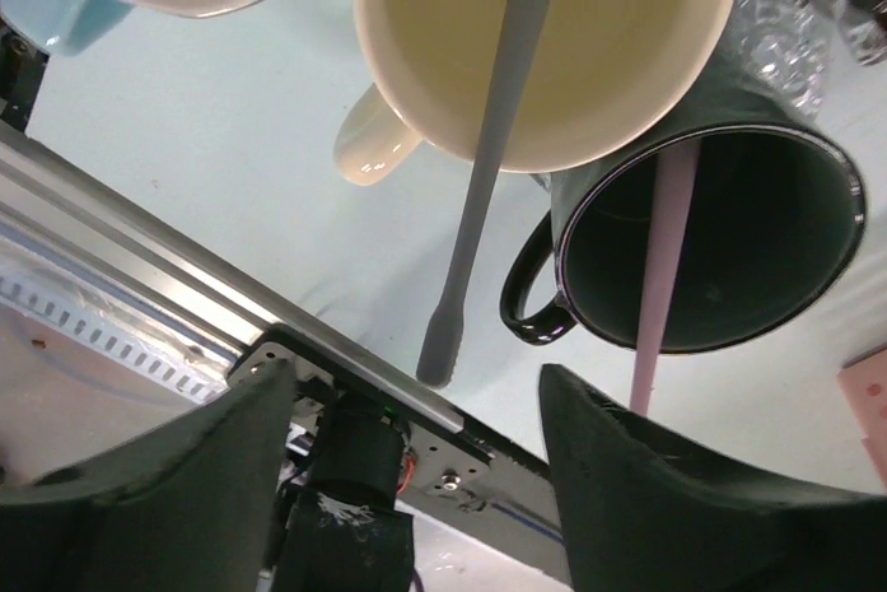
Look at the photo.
**Where does the pink brush at (675,177) sit laterally compared with the fingertips?**
right by 9.3 centimeters

**Where does the cream mug at (622,54) sit, left or right, with respect to the gripper?**
right

**How far does the TCP still need to travel forward to reach the level of the grey toothbrush at (514,24)?**
8.2 centimeters

